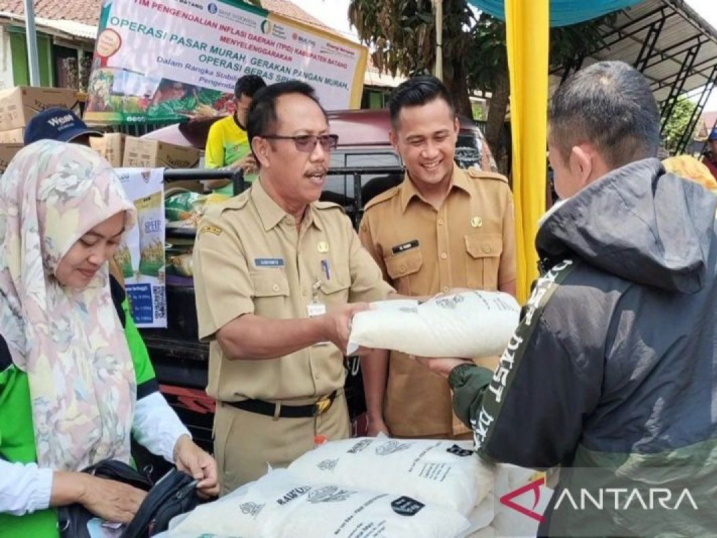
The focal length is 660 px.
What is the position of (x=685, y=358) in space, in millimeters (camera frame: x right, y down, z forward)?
(555, 152, 1106)

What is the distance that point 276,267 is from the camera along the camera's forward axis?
2025 millimetres

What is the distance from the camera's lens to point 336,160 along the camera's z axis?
12.7 feet

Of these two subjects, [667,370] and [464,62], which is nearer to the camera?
[667,370]

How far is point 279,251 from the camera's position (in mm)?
2052

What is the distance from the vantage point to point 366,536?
1263 millimetres

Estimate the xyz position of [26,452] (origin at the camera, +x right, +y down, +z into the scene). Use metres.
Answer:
(-0.77, 0.42, 1.54)

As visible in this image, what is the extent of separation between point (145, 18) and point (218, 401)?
3.94m

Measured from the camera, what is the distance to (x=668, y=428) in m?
1.11

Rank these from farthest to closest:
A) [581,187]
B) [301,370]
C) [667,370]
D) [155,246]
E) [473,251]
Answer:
1. [155,246]
2. [473,251]
3. [301,370]
4. [581,187]
5. [667,370]

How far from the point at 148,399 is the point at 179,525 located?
57 cm

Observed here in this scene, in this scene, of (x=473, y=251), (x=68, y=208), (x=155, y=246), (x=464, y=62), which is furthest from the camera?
(x=464, y=62)

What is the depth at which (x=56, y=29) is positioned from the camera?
1333cm

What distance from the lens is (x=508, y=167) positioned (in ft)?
25.9

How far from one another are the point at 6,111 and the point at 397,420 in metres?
4.56

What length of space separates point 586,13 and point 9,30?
12759mm

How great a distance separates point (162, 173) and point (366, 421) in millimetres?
1344

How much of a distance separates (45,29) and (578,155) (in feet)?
47.8

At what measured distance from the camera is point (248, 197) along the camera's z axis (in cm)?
211

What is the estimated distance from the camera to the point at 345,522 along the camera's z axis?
131 centimetres

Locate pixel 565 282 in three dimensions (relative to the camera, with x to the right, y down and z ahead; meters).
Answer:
(0.36, 0.02, 1.14)

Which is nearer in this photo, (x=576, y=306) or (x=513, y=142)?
(x=576, y=306)

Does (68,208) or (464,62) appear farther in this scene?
(464,62)
